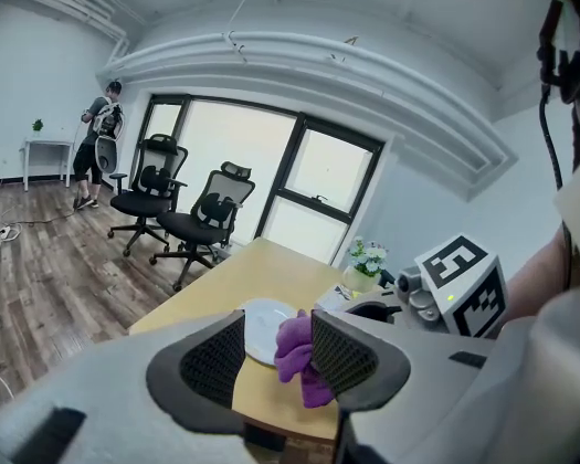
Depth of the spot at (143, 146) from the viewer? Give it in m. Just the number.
1.249
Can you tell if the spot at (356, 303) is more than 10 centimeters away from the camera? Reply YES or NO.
YES
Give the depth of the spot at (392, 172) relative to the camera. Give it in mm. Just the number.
1382
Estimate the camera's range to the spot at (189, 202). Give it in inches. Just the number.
81.5
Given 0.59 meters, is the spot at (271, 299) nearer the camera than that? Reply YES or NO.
YES
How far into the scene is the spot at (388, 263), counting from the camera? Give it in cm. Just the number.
155.7
